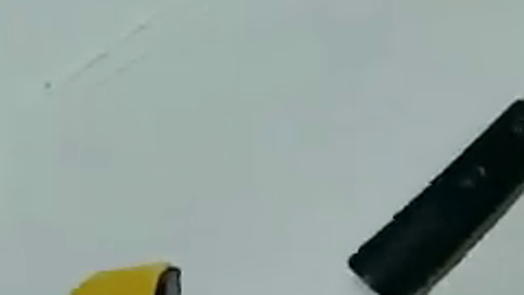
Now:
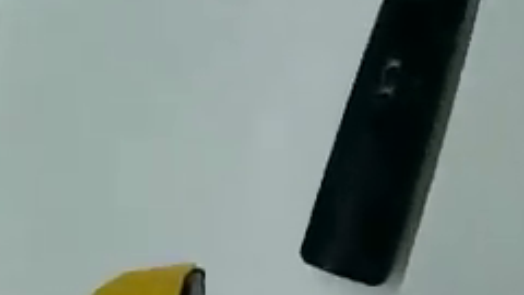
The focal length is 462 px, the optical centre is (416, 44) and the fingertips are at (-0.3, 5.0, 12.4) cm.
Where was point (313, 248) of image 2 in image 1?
[363, 259]
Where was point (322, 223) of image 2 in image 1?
[381, 245]
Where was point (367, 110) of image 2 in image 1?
[448, 188]
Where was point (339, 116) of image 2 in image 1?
[425, 185]
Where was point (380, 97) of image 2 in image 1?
[462, 185]
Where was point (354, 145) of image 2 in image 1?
[428, 204]
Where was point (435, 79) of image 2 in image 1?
[503, 190]
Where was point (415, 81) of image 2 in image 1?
[490, 188]
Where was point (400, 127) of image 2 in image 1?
[465, 209]
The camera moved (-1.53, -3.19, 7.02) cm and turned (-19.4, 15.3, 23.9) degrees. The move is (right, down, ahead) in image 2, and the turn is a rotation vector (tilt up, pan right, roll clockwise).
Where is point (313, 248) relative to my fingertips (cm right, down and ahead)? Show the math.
Same point in image 1: (363, 259)
Lens distortion: significant, but it mostly cancels in the depth
Corrected for the turn = (363, 259) rotated by (19.4, -15.3, -23.9) degrees = (304, 125)
Parallax in y = 125 - 248 = -123 px
Pixels from centre = 125 - 44 = 81 px
Depth = (focal length * move down - pixels from centre * move ahead) / parallax = (462 * (-3.19) - 81 * 7.02) / (-123) = (-1473.78 - 568.62) / (-123) = -2042.4 / (-123) = 16.6 cm
Right of the camera ~ -4.1 cm
Down from the camera ~ 8.0 cm
Offset = (right, down, depth) - fingertips = (-4.1, 8.0, 16.6) - (-0.3, 5.0, 12.4) = (-3.8, 3.0, 4.2) cm
If I closed now, would that point be between the fingertips? no
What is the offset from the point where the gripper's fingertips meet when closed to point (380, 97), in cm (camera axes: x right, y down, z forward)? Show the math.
Same point in image 1: (462, 185)
Lens distortion: too large to triangulate
Depth ~ 19.4 cm
Right of the camera = (x - centre x) * depth / focal length = (380 - 416) * 19.4 / 462 = -1.5 cm
Down from the camera = (y - centre y) * depth / focal length = (97 - 44) * 19.4 / 462 = 2.2 cm
Offset = (right, down, depth) - fingertips = (-1.5, 2.2, 19.4) - (-0.3, 5.0, 12.4) = (-1.2, -2.8, 7.0) cm
If I closed now, would that point be between the fingertips? no
